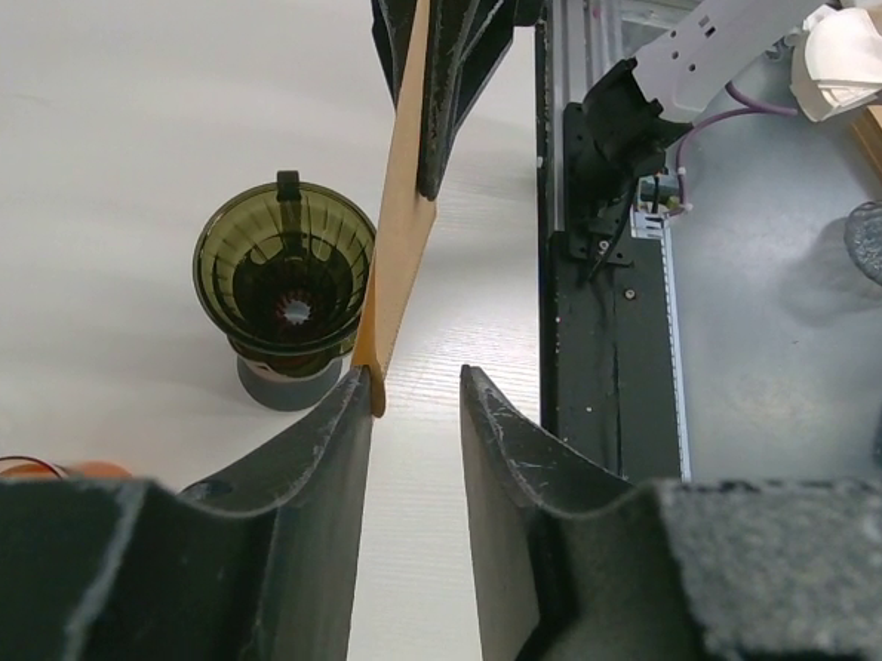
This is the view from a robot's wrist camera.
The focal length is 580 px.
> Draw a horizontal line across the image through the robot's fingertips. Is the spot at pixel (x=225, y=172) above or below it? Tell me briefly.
In the image, the spot at pixel (x=225, y=172) is above the robot's fingertips.
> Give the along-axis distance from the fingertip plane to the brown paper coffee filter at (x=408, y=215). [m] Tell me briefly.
Roughly 0.048 m.
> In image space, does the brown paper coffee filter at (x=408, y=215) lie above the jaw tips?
Yes.
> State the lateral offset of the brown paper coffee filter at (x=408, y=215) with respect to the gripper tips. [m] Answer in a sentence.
I'd say 0.002 m left.
